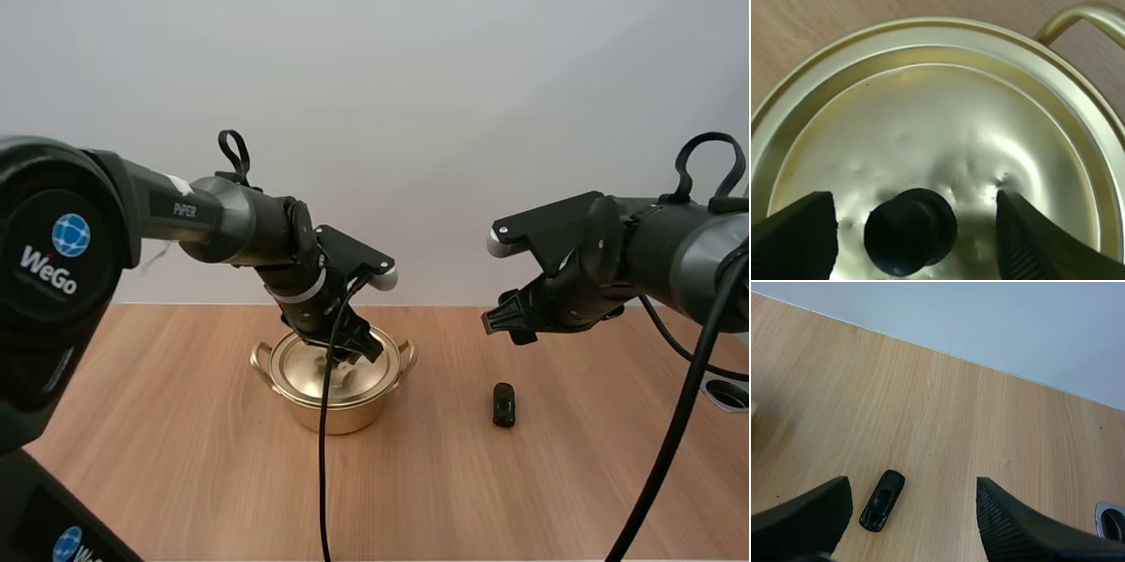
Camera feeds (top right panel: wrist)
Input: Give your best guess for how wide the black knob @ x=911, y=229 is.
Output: ~3.3 centimetres
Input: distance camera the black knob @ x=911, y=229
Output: ~11.6 centimetres
